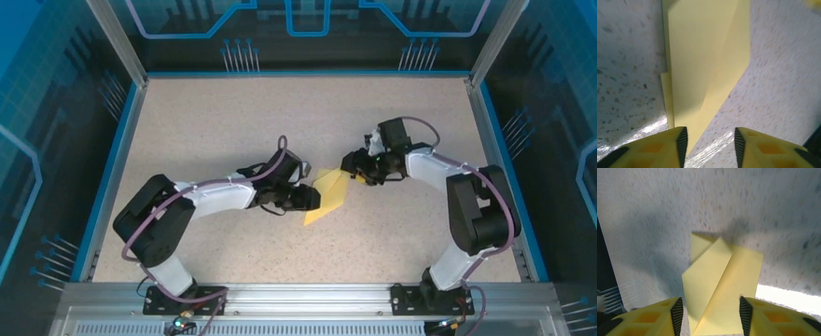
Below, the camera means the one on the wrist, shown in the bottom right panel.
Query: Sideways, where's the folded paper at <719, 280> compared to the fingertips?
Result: Right: 0.4 in.
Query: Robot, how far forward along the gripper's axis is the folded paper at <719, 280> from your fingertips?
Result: About 2.1 in.
